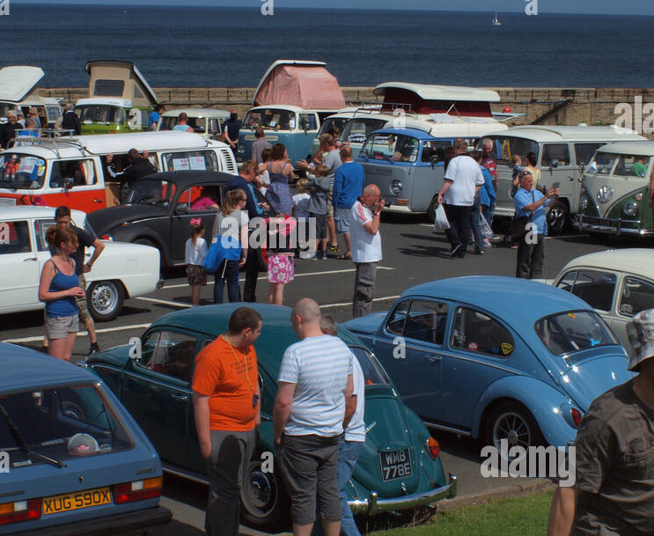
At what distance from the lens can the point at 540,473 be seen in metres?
9.97

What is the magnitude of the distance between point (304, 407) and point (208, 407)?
2.33 feet

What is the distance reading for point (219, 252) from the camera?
14601 mm

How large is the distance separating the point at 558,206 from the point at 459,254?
4111 mm

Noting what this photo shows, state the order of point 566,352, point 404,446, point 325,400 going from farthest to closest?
point 566,352 > point 404,446 > point 325,400

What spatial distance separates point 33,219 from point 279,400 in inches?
357

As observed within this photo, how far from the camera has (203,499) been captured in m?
9.74

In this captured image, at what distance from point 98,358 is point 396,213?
1620cm

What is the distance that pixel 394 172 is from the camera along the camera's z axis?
80.9ft

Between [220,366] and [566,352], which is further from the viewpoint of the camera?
[566,352]

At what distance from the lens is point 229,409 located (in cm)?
782

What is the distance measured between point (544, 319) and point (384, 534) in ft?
9.42

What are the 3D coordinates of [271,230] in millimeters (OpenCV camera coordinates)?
(-739, -503, 15510)

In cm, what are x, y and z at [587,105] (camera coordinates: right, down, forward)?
(871, -545, 3959)

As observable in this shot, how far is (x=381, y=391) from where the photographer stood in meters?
9.14

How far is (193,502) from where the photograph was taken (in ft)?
31.7

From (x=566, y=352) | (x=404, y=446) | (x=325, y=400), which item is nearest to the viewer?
(x=325, y=400)

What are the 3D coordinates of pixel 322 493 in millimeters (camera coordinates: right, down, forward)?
(-30, 1480, 7658)

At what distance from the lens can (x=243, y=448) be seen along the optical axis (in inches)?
309

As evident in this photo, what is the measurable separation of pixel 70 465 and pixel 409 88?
80.4 ft

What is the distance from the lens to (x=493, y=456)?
10317 mm

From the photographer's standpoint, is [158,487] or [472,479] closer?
[158,487]
